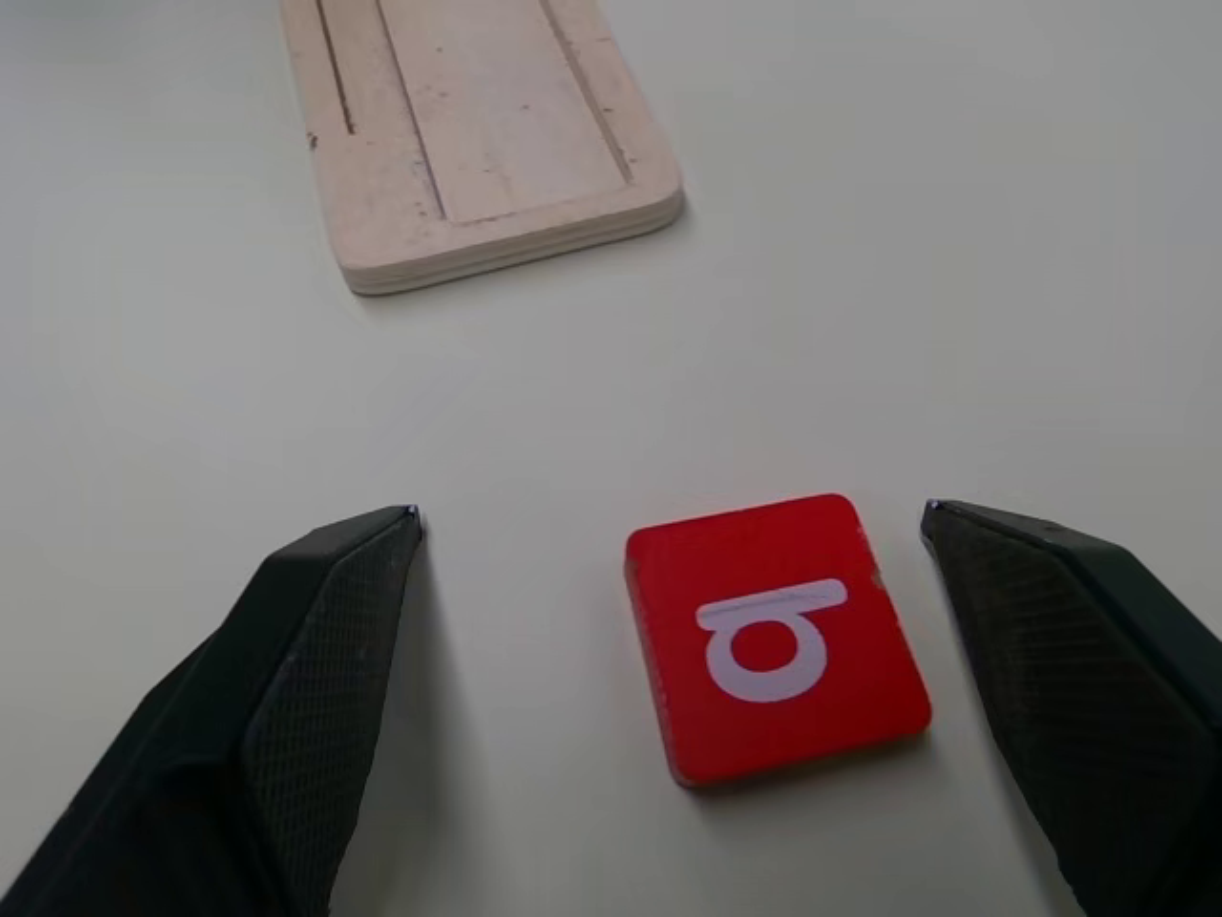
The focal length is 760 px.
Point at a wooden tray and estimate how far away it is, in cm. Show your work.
Location: (485, 138)
Opposite edges: (314, 151), (633, 80)
Size in pixels = √((633 − 314)² + (151 − 80)²) = 327 px
Physical size ≈ 5.7 cm
Depth = focal length × physical size ÷ size in pixels = 760 × 5.7 ÷ 327 = 13.2 cm
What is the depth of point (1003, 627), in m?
0.081
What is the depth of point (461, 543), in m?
0.102
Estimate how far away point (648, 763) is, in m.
0.090
